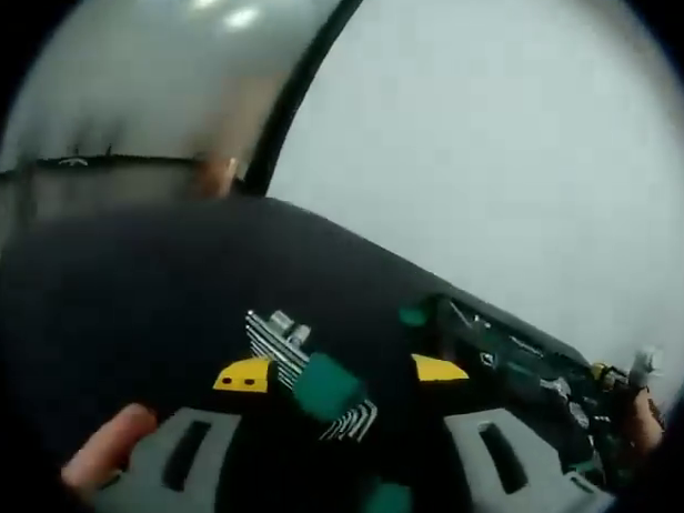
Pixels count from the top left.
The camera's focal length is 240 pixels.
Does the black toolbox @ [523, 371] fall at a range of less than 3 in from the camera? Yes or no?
No.
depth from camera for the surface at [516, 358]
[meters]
0.222
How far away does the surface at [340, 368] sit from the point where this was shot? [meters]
0.173
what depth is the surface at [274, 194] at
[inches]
25.1
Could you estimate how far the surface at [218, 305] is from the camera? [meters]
0.181
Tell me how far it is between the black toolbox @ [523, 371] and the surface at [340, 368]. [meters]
0.223
